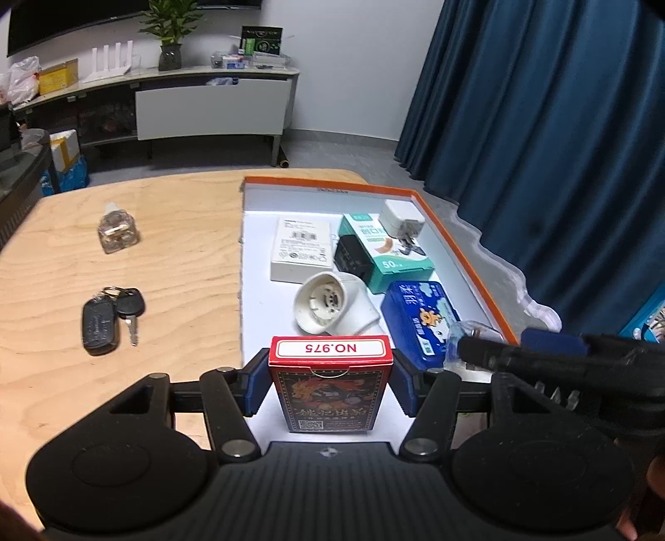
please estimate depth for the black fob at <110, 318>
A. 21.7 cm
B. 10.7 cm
A
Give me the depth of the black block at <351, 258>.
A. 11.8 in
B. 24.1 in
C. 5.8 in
A
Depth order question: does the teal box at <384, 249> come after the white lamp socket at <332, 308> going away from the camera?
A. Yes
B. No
A
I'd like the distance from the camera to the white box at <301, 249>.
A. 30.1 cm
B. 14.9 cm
A
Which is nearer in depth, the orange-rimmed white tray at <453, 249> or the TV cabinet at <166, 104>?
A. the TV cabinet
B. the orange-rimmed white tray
B
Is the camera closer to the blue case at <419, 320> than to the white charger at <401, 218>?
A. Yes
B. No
A
